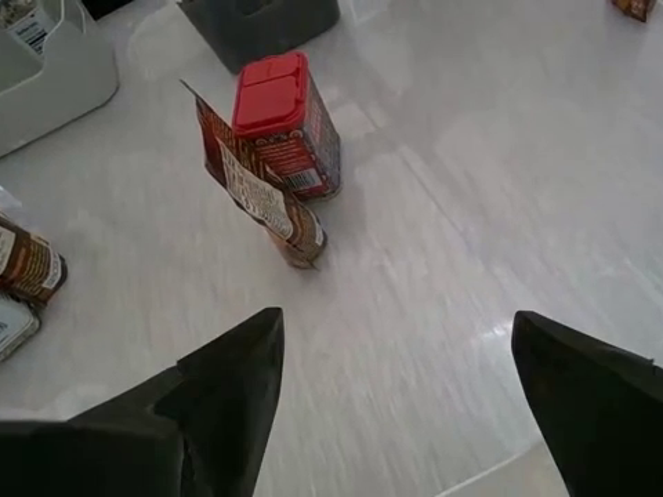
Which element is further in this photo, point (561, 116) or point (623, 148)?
point (561, 116)

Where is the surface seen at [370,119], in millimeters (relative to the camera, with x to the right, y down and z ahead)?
(32, -103, 359)

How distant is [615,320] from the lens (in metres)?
0.23

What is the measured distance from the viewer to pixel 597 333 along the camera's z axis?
0.23 metres

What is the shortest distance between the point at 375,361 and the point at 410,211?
0.10m

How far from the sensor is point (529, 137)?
11.98 inches

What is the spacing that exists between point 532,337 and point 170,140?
399 millimetres

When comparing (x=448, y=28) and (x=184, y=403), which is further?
(x=448, y=28)

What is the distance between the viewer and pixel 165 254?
355 mm

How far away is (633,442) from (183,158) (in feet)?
1.31

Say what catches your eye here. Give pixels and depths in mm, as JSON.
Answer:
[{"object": "red box", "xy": [281, 118], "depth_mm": 267}, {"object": "packet", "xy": [261, 193], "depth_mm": 263}]

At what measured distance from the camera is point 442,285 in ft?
0.89

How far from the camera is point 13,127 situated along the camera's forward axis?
1.525ft

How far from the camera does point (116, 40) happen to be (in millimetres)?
549

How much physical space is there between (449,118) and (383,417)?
0.723 feet

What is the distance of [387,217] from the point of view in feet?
1.01

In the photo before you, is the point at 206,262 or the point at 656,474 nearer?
the point at 656,474

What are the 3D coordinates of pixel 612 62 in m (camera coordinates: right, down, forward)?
(0.205, -0.136, 0.314)
